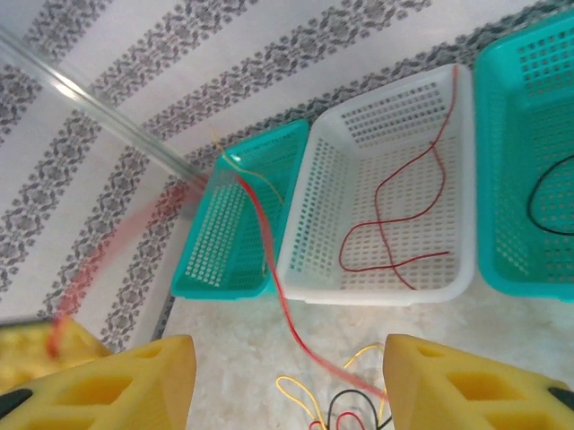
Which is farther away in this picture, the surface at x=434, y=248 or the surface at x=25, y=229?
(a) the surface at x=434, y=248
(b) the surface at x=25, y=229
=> b
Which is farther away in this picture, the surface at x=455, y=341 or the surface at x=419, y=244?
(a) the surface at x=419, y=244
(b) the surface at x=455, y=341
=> a
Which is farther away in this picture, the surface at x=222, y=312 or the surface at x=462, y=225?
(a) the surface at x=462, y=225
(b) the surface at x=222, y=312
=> b
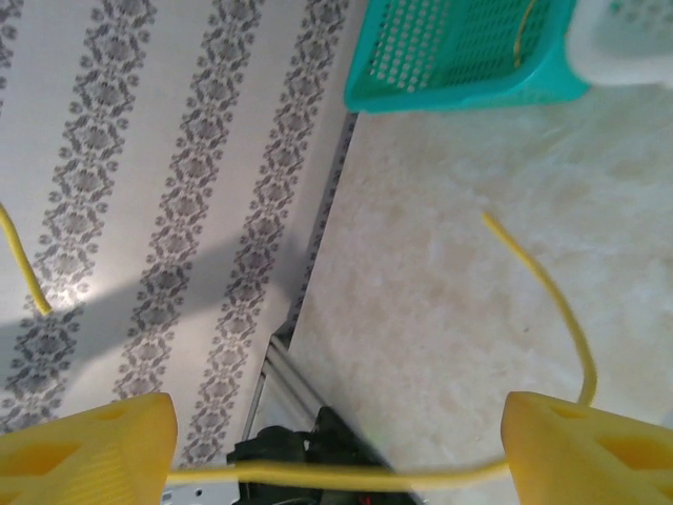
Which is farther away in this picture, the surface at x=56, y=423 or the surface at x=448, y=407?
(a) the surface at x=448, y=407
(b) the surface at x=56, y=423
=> a
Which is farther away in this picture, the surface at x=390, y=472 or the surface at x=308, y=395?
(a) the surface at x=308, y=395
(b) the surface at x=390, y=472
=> a
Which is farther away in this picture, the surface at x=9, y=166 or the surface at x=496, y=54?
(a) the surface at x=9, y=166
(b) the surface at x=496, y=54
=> a
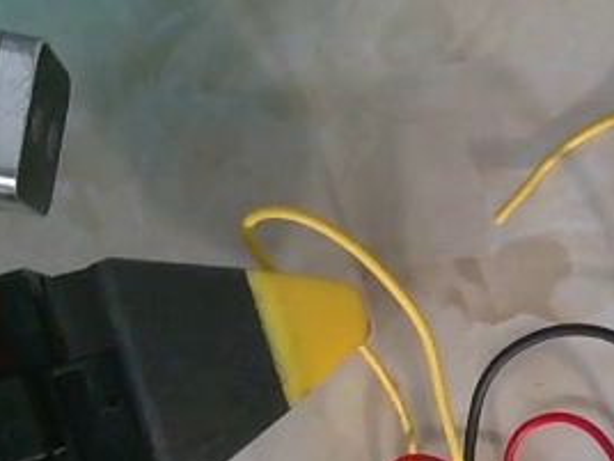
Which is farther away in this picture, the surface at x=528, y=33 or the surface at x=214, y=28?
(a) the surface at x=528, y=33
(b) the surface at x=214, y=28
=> b
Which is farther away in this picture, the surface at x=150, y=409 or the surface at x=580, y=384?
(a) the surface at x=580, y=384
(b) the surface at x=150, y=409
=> a
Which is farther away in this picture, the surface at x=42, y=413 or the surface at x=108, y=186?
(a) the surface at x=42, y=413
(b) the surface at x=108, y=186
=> b
